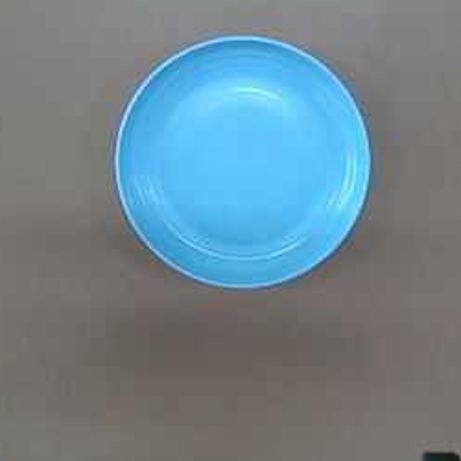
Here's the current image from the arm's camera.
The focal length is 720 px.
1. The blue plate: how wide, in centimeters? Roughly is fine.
20 centimeters
